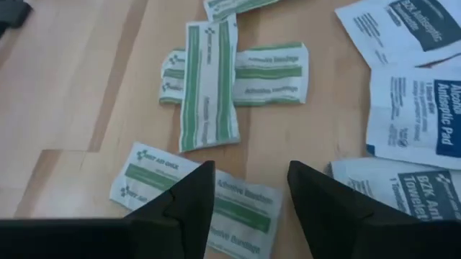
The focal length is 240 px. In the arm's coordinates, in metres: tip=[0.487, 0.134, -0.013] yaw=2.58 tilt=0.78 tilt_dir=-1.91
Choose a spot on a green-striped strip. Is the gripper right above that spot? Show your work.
Green-striped strip: at (227, 208)
Going straight down, the gripper lands at: (253, 169)
Gap right in the image ~ -0.011 m
Gap up in the image ~ -0.018 m
Image right, in the arm's axes = (cos(yaw), sin(yaw)) = (cos(2.58), sin(2.58)) = (-0.846, 0.533)
Image up, in the arm's axes = (-sin(yaw), cos(yaw)) = (-0.533, -0.846)
Move = gap right * image right + gap up * image up = -0.011 * (-0.846, 0.533) + (-0.018) * (-0.533, -0.846) = (0.019, 0.009) m
Goal = tip + move = (0.487, 0.134) + (0.019, 0.009) = (0.506, 0.143) m
Distance to move = sqrt(0.019**2 + 0.009**2) = 0.021 m
Lined up (within 0.02 m)? 0.021 >= 0.02, so no
